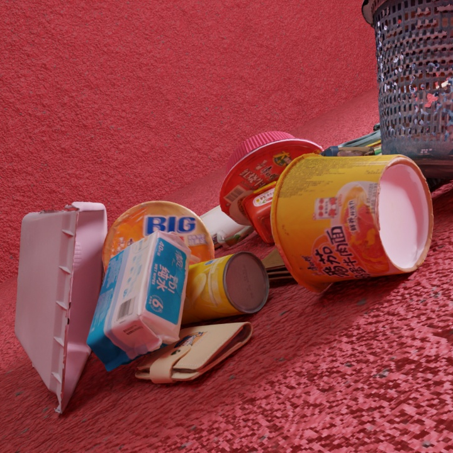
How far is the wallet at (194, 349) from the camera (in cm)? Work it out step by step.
Edges: (154, 383), (246, 322)
Real size: about 11.1 cm
Apparent size = sqrt((246 - 154)^2 + (383 - 322)^2) = 110 px
Focal length: about 580 px
Depth = focal length * real size / apparent size = 580 * 11.1 / 110 = 58.5 cm
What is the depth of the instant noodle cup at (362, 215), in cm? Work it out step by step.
Edges: (270, 222), (434, 222)
Real size: about 15.9 cm
Apparent size = 434 - 270 = 164 px
Depth = focal length * real size / apparent size = 580 * 15.9 / 164 = 56.2 cm
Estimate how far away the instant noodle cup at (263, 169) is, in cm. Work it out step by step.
Edges: (308, 139), (232, 219)
Real size: about 18.2 cm
Apparent size = sqrt((308 - 232)^2 + (219 - 139)^2) = 110 px
Depth = focal length * real size / apparent size = 580 * 18.2 / 110 = 96.0 cm
